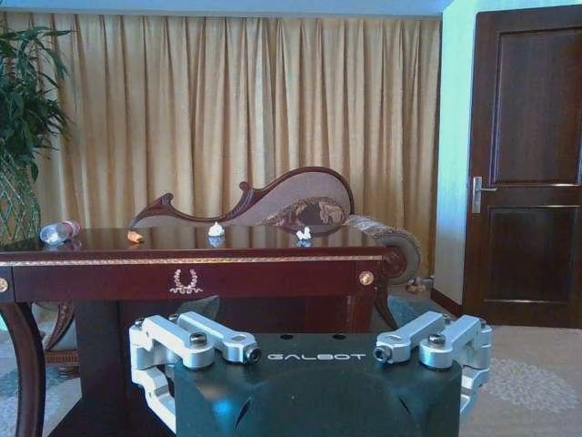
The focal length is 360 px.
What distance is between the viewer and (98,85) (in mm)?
2991

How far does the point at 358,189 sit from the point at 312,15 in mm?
1564

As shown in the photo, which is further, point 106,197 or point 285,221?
point 106,197

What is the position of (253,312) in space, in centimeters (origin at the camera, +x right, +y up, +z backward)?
(-14.3, -38.5, -149.3)

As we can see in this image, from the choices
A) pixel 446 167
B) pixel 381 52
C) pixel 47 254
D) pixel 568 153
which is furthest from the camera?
pixel 381 52

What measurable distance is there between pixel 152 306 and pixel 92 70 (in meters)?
2.484

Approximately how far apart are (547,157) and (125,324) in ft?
8.485

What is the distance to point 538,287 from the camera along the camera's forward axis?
7.707 ft

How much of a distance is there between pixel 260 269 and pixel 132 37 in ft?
9.270

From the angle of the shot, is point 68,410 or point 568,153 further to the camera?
point 568,153

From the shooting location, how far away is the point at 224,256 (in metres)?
1.049

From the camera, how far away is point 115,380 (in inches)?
59.67

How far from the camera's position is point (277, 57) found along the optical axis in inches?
121.78

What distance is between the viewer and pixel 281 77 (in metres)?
3.105

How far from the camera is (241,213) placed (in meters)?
2.658

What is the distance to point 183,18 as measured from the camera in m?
2.972

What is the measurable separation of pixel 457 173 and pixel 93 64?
304.7 centimetres

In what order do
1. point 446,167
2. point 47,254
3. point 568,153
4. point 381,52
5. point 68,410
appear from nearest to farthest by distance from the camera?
point 47,254 → point 68,410 → point 568,153 → point 446,167 → point 381,52

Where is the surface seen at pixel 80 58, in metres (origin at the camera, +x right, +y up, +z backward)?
(-1.734, 1.360, -2.956)

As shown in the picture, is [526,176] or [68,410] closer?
[68,410]

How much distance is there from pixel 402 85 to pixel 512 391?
251.2cm

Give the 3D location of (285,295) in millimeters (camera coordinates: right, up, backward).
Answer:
(-7, -226, -1079)

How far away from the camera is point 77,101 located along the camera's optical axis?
9.818 feet
